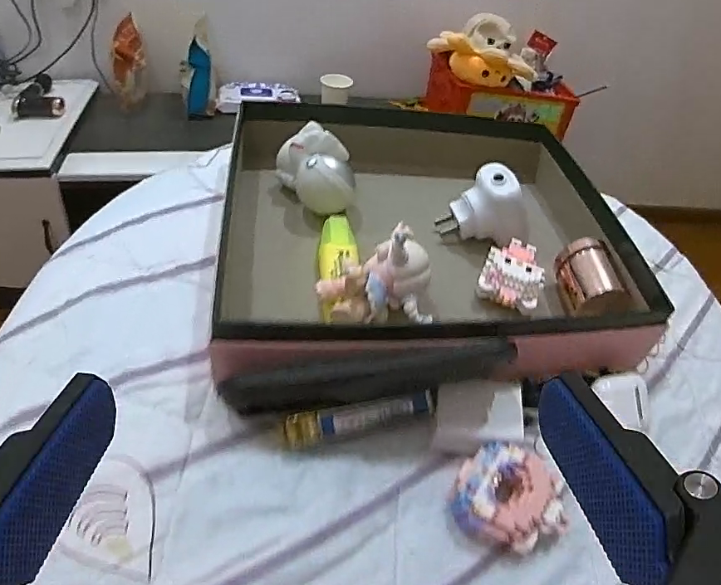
Operator: How far off is the little doll at [385, 278] from whoever took this picture? Reply in plain English.
Robot: The camera's distance to the little doll at [385, 278] comes out to 30.1cm.
Operator: How far off is point [132, 511] from whoever took this picture? Reply in plain English.
Robot: The camera's distance to point [132, 511] comes out to 21.1cm.
Operator: How far off is the battery at [360, 417] from whoever took this picture? Reply in plain English.
Robot: The camera's distance to the battery at [360, 417] comes out to 25.6cm.
